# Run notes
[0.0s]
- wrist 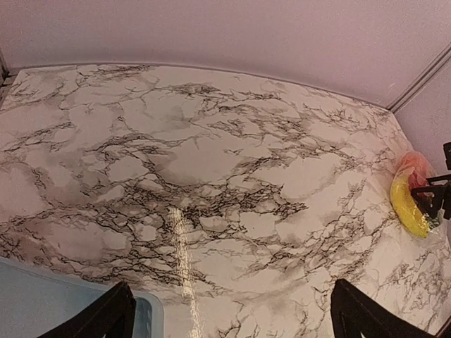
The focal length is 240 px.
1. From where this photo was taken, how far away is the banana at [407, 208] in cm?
Roughly 42.9 cm.
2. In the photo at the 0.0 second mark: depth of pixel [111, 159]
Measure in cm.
I'd estimate 31.6 cm.
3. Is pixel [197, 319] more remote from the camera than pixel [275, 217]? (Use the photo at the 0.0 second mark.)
No.
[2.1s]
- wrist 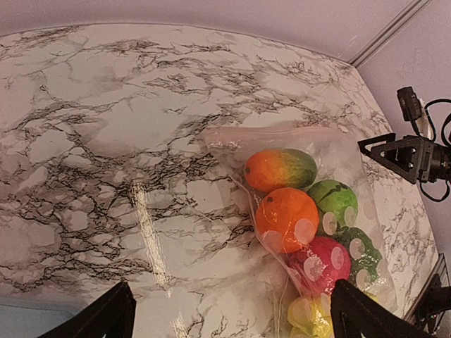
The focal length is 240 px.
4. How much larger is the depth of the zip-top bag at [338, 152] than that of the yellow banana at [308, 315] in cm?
Roughly 21.0 cm farther from the camera.
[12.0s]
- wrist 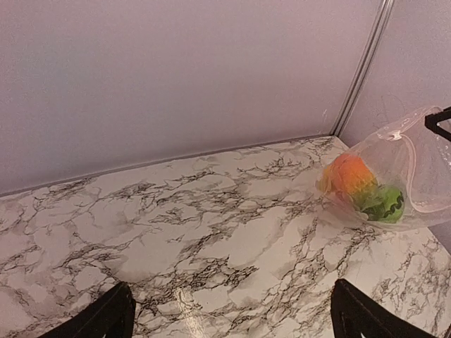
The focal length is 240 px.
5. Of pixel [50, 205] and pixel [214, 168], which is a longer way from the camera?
Probably pixel [214, 168].
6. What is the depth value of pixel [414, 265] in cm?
Somewhere near 43.3 cm.
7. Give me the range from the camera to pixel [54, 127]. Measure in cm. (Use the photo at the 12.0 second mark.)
Approximately 39.0 cm.
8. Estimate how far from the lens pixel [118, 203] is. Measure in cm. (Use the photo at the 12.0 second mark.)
I'd estimate 44.3 cm.
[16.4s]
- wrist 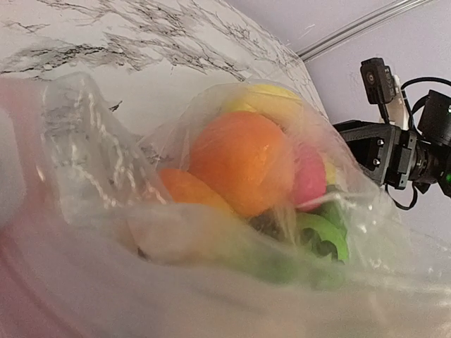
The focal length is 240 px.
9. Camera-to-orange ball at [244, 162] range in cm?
It's about 14.1 cm away.
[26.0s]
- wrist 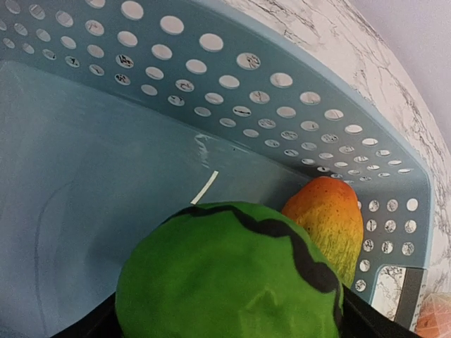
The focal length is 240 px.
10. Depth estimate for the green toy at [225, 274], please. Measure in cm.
I'd estimate 5.6 cm.
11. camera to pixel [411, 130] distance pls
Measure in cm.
I'd estimate 29.1 cm.
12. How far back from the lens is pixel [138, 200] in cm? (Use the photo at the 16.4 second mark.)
About 12.9 cm from the camera.
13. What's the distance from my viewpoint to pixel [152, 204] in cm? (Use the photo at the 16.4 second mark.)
12.9 cm from the camera.
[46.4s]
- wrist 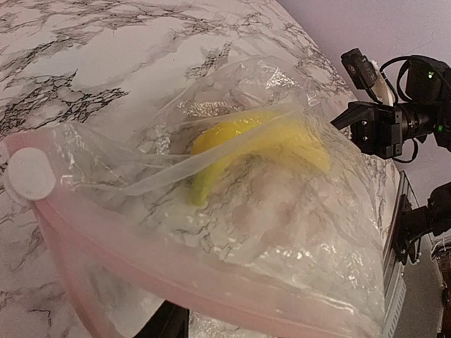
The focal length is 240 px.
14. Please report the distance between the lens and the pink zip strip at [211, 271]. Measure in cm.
Maybe 17.9 cm.
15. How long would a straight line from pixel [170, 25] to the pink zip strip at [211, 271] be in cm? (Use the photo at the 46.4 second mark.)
Looks like 29.7 cm.
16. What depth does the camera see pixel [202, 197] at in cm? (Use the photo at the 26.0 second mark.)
About 13.6 cm from the camera.
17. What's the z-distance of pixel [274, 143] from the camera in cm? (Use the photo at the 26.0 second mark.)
Approximately 13.5 cm.
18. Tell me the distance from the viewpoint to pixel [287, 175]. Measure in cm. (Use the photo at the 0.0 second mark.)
About 40.1 cm from the camera.
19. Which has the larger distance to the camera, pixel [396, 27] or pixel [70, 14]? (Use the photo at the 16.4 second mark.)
Pixel [396, 27] is deeper.
